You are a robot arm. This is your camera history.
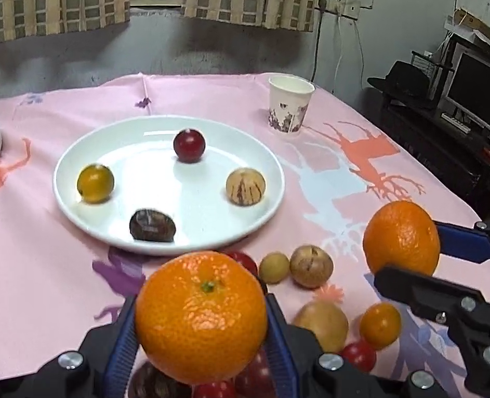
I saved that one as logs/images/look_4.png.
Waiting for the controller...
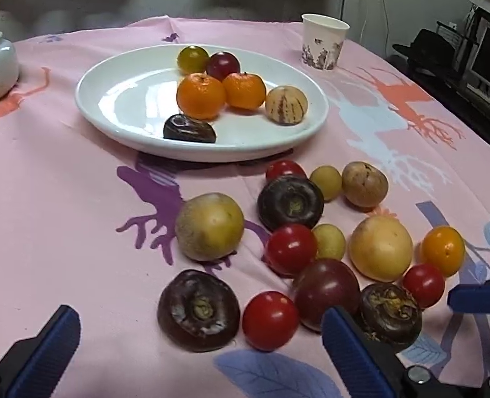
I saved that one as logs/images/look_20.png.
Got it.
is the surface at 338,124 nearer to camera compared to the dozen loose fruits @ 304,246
No
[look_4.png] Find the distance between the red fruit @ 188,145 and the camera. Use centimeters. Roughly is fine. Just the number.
38
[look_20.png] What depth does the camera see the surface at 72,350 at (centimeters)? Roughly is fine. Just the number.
9
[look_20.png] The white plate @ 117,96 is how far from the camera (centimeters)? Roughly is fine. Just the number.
31
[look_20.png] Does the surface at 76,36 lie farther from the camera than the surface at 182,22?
No
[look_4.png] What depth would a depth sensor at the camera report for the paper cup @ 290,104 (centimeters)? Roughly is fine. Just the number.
46
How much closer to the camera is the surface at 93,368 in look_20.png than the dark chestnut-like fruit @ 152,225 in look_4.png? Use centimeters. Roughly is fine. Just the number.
14
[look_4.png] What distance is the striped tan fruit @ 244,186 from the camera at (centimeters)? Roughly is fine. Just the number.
33
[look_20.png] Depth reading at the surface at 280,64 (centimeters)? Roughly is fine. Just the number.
38
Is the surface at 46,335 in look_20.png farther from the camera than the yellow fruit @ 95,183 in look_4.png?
No
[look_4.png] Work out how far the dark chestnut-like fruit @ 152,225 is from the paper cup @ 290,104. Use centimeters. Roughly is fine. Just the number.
30
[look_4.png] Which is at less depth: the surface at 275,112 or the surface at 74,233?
surface at 74,233
